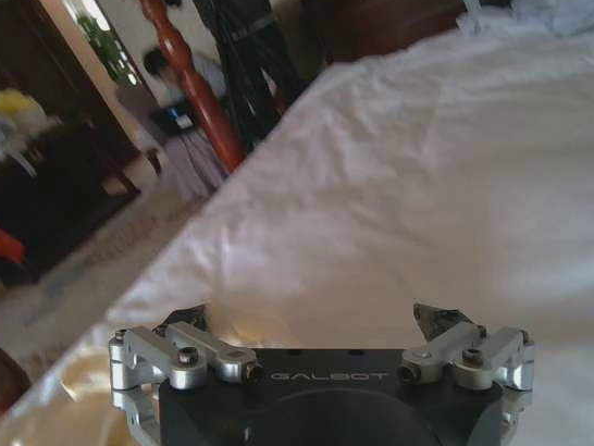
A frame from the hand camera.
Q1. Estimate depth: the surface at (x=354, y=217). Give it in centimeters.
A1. 63.7 centimeters.

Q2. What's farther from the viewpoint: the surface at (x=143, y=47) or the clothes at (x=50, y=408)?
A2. The surface at (x=143, y=47).

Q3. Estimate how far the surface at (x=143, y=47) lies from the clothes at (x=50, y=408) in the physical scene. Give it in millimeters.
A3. 4264 millimeters.

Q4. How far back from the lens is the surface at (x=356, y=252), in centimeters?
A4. 57.3 centimeters.

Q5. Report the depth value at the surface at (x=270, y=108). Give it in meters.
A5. 2.355 meters.

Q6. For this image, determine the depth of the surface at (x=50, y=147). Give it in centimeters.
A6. 313.3 centimeters.

